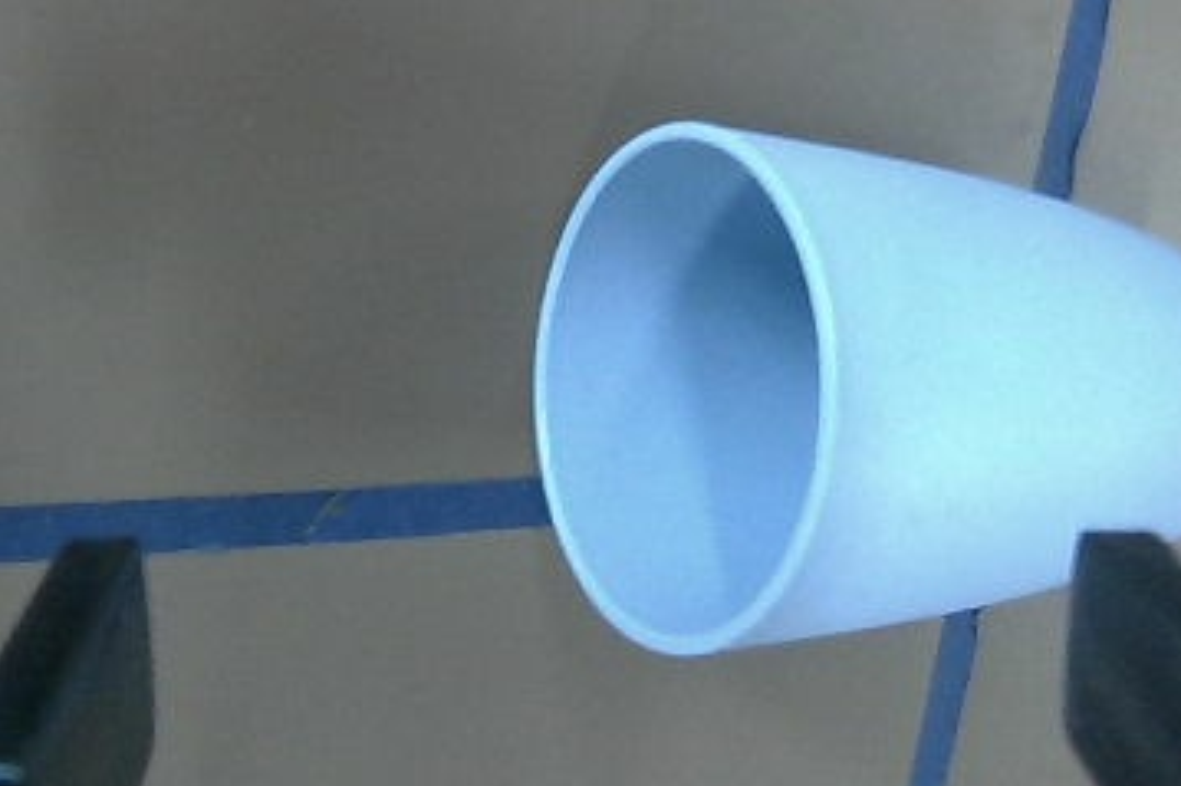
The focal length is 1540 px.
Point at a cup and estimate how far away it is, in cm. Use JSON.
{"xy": [850, 386], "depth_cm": 20.1}
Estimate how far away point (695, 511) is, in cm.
25.9
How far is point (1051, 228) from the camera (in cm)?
24.2
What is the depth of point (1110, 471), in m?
0.233
